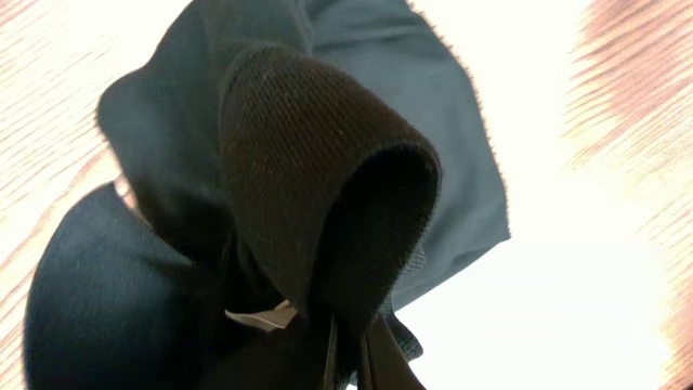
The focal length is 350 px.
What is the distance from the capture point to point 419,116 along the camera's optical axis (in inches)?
8.81

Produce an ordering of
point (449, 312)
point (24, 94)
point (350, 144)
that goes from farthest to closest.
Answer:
point (449, 312) > point (24, 94) > point (350, 144)

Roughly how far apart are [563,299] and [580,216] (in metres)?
0.08

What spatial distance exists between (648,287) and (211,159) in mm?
388

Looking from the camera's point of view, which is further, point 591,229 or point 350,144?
point 591,229

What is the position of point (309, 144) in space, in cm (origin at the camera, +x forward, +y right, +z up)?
(8.3, -0.9, 1.2)

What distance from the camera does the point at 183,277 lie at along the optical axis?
0.24m

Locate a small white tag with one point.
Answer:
(260, 317)

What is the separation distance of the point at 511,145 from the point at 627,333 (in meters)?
0.23

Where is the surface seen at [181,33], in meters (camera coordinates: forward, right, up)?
(0.211, -0.101, 0.098)

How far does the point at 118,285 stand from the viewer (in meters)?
0.22

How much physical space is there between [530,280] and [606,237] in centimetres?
7.6

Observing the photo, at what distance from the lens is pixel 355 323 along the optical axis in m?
0.09

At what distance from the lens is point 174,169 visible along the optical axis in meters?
0.22

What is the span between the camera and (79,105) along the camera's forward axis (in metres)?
0.21

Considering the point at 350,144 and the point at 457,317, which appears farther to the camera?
the point at 457,317

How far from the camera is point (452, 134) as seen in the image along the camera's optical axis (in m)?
0.23

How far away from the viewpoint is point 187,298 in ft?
0.78
